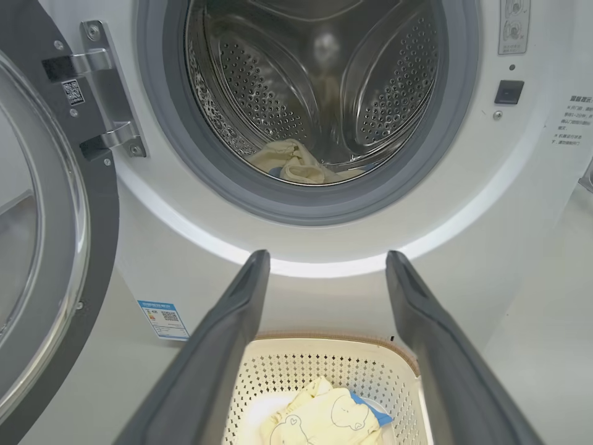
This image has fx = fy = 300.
- What's the depth of the grey gasket at (448, 117) in this frame? A rough figure will do.
- Maybe 28 centimetres.
- What's the depth of the washing machine door at (7, 204) in this frame? A rough figure will do.
- Maybe 26 centimetres.
- What's the depth of the surface at (373, 272) in this frame? A rough figure will do.
- Maybe 40 centimetres.
- What's the depth of the surface at (262, 236) in this frame? A rough figure will do.
- Maybe 42 centimetres.
